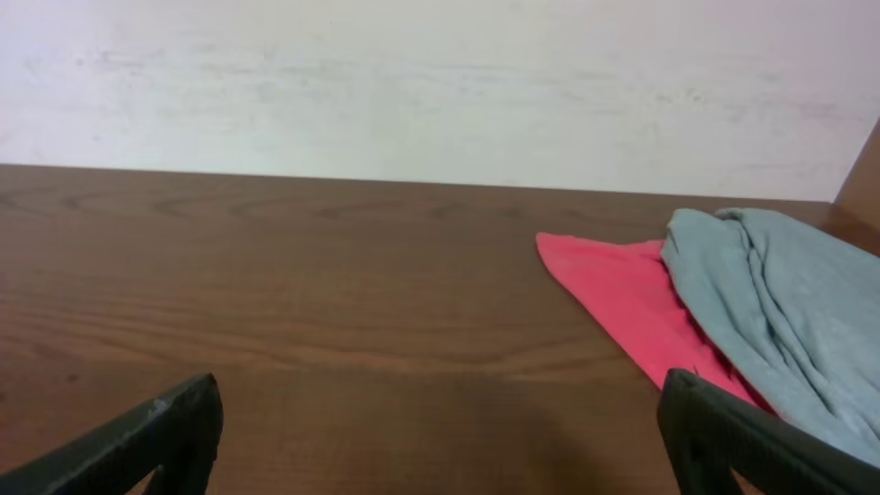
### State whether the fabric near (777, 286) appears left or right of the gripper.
right

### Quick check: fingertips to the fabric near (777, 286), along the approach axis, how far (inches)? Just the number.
10.4

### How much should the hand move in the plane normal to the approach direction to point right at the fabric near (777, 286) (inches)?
right by 11.6 / down by 4.7

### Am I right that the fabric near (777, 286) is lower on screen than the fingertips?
no

